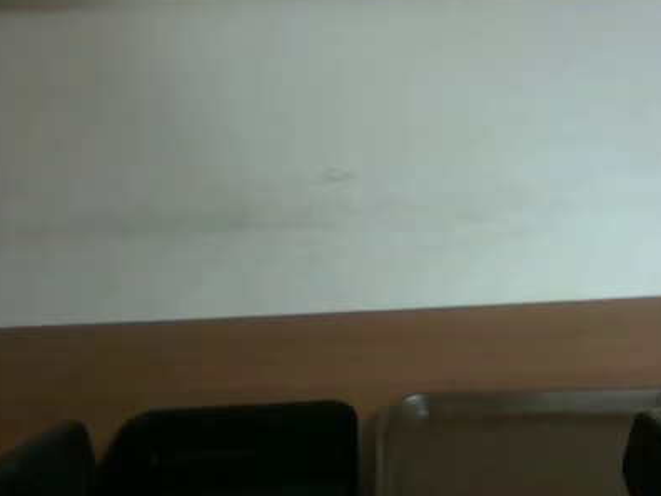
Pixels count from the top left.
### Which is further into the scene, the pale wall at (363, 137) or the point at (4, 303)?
the point at (4, 303)

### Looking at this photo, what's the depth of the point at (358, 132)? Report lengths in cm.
approx. 59.3 cm

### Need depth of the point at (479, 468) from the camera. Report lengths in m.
approx. 0.407 m

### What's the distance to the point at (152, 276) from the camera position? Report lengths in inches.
approx. 26.4 in

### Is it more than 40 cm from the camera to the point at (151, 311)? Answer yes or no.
yes

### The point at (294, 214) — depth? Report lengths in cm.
approx. 63.0 cm

